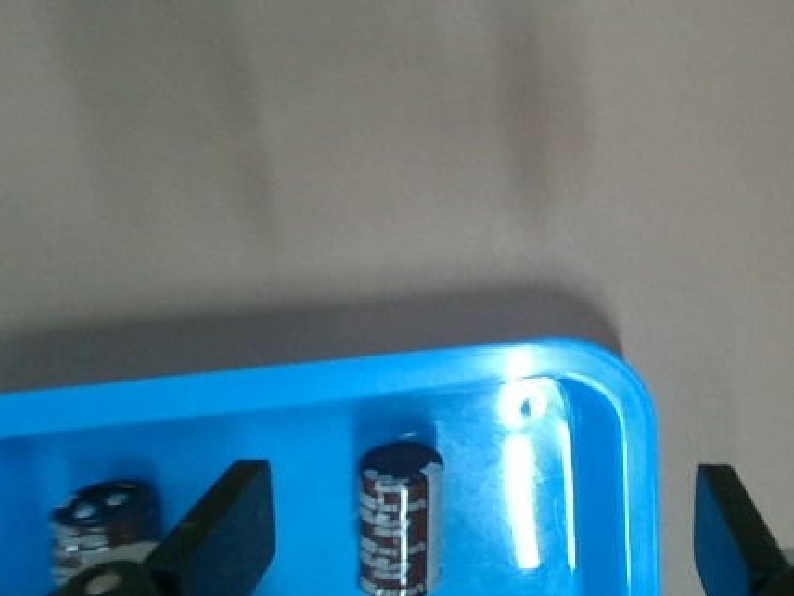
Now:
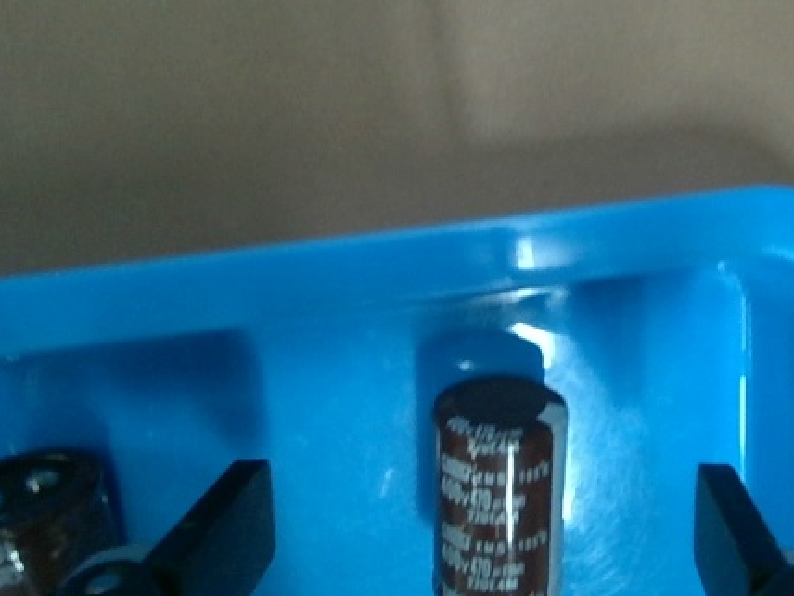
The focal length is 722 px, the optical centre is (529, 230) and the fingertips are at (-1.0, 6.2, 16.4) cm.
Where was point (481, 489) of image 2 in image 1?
[382, 514]
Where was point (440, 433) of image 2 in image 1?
[361, 479]
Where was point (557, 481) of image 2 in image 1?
[433, 512]
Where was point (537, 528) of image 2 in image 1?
[418, 540]
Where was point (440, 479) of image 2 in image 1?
[360, 508]
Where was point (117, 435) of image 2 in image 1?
[162, 474]
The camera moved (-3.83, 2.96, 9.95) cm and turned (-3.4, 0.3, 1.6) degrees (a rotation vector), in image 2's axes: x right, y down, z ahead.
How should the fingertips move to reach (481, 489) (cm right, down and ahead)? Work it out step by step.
In image 1: (382, 514)
Lens distortion: small
Corrected for the turn = (382, 514) rotated by (3.4, -0.3, -1.6) degrees = (388, 470)
Shift in x = 388 - 481 = -93 px
Pixels from centre = 388 - 529 = -141 px
Depth = (focal length · move right - pixels from centre · move ahead) / shift = (722 · (-3.83) - (-141) · 9.95) / (-93) = (-2765.26 - (-1402.95)) / (-93) = -1362.31 / (-93) = 14.6 cm
Right of the camera = (x - centre x) · depth / focal length = (481 - 529) · 14.6 / 722 = -1.0 cm
Down from the camera = (y - centre y) · depth / focal length = (489 - 230) · 14.6 / 722 = 5.2 cm
From the fingertips = (right, down, depth) - fingertips = (-1.0, 5.2, 14.6) - (-1.0, 6.2, 16.4) = (0.0, -1.0, -1.8) cm
Between the fingers? maybe
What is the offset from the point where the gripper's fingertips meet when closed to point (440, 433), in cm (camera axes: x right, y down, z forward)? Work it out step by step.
In image 1: (361, 479)
Lens distortion: small
Corrected for the turn = (361, 479) rotated by (3.4, -0.3, -1.6) degrees = (366, 437)
Shift in x = 366 - 440 = -74 px
Pixels from centre = 366 - 529 = -163 px
Depth = (focal length · move right - pixels from centre · move ahead) / shift = (722 · (-3.83) - (-163) · 9.95) / (-74) = (-2765.26 - (-1621.85)) / (-74) = -1143.41 / (-74) = 15.5 cm
Right of the camera = (x - centre x) · depth / focal length = (440 - 529) · 15.5 / 722 = -1.9 cm
Down from the camera = (y - centre y) · depth / focal length = (433 - 230) · 15.5 / 722 = 4.4 cm
From the fingertips = (right, down, depth) - fingertips = (-1.9, 4.4, 15.5) - (-1.0, 6.2, 16.4) = (-0.9, -1.8, -0.9) cm
Between the fingers? no
